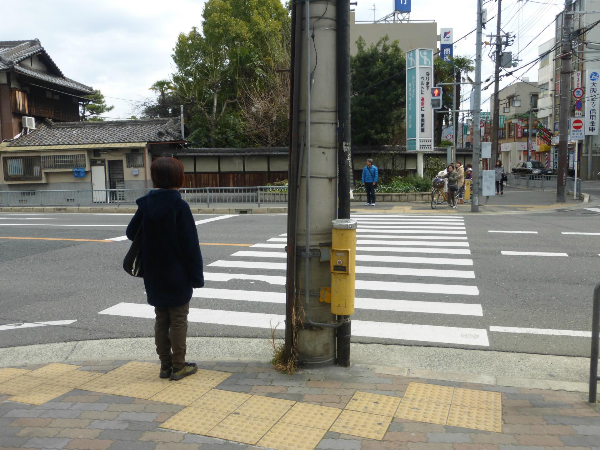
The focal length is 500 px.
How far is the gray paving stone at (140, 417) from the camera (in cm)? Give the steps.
Edges: (118, 415), (156, 417)
Actual size ≈ 28.1 cm
Size in pixels = √((156 - 118)² + (417 - 415)²) = 38 px
Depth = focal length × actual size / size in pixels = 500 × 28.1 / 38 = 369.7 cm
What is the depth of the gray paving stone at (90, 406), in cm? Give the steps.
Edges: (71, 406), (107, 407)
Actual size ≈ 28.0 cm
Size in pixels = √((107 - 71)² + (407 - 406)²) = 36 px
Depth = focal length × actual size / size in pixels = 500 × 28.0 / 36 = 388.9 cm
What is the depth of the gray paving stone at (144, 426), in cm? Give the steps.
Edges: (129, 427), (158, 426)
Actual size ≈ 20.4 cm
Size in pixels = √((158 - 129)² + (427 - 426)²) = 29 px
Depth = focal length × actual size / size in pixels = 500 × 20.4 / 29 = 351.7 cm
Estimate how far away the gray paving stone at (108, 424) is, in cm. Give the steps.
Edges: (89, 424), (128, 425)
Actual size ≈ 28.1 cm
Size in pixels = √((128 - 89)² + (425 - 424)²) = 39 px
Depth = focal length × actual size / size in pixels = 500 × 28.1 / 39 = 360.3 cm
